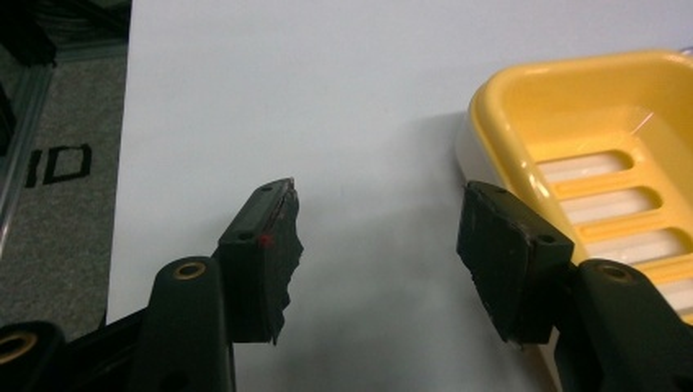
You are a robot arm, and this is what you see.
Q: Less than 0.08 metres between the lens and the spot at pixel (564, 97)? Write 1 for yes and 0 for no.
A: 0
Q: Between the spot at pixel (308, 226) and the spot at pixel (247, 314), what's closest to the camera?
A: the spot at pixel (247, 314)
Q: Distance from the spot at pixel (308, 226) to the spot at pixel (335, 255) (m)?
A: approx. 0.015 metres
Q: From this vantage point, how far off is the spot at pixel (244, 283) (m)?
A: approx. 0.072 metres
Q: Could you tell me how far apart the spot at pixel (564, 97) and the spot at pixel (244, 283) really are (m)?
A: approx. 0.132 metres
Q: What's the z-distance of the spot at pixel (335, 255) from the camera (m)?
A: approx. 0.126 metres
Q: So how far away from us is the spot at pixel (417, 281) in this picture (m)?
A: approx. 0.121 metres
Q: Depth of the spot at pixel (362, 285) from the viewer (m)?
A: approx. 0.121 metres
